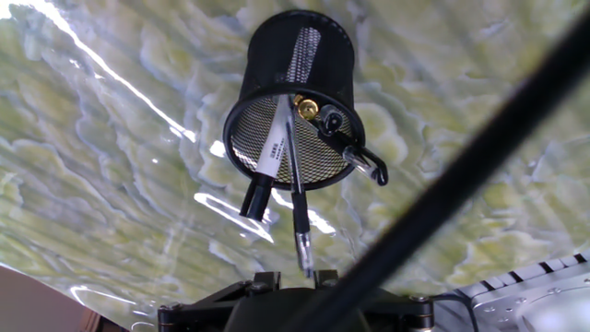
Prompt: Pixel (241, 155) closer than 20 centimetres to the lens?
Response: No

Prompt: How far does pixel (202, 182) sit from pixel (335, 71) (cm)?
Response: 22.7

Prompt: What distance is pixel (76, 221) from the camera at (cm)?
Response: 51.0

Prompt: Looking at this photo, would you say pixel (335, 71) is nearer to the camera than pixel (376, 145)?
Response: Yes

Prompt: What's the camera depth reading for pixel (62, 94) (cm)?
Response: 36.5

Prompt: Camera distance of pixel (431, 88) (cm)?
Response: 34.3

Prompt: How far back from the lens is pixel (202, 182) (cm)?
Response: 44.4

